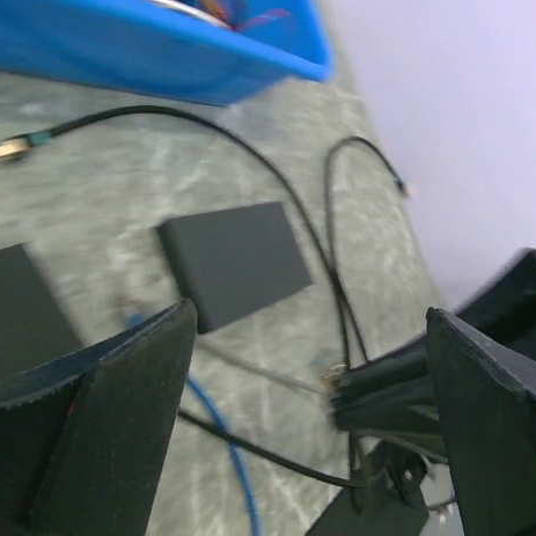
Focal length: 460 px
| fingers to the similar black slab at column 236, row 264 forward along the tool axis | 7 inches |
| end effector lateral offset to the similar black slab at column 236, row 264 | left: 3 inches |
